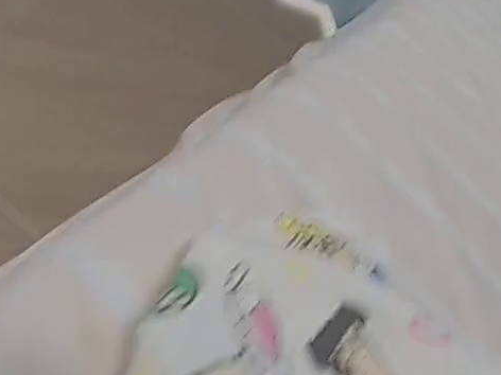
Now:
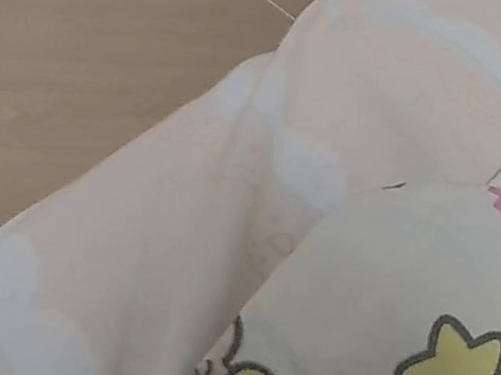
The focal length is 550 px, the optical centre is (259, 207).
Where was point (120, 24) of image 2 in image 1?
out of view
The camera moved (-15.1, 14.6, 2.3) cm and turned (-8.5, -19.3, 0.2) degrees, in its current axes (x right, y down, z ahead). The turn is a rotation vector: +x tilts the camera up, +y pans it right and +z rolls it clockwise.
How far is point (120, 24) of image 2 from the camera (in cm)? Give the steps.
In image 1: out of view, so can't triangulate
Estimated depth ~ 68.5 cm
